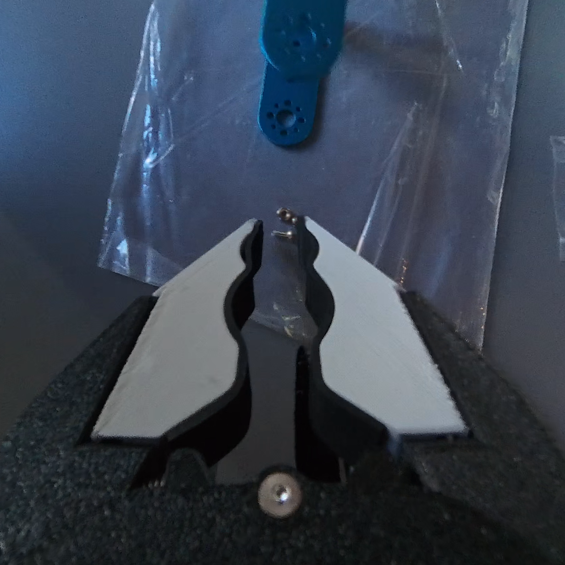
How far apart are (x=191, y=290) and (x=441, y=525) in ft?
0.232

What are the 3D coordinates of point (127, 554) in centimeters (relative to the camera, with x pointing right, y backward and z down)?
(-1.9, -4.8, 3.3)

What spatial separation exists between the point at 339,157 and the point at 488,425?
0.130 meters

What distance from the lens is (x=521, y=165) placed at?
6.78 inches

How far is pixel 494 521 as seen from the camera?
5.4cm

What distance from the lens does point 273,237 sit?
16.3 centimetres

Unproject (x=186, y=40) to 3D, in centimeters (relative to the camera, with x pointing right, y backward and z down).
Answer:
(-4.3, -16.0, -11.1)

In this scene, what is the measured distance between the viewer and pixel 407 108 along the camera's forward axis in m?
0.168

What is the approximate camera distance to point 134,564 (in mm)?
48

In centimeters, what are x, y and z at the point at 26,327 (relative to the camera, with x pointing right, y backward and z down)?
(-10.5, -15.4, 1.7)

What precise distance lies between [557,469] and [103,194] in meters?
0.169

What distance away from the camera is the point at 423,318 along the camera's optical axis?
0.088 meters

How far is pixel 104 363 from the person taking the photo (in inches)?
3.04

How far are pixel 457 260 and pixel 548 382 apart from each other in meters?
0.069

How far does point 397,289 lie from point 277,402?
0.286 ft

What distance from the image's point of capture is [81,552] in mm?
49

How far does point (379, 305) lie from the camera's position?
91mm
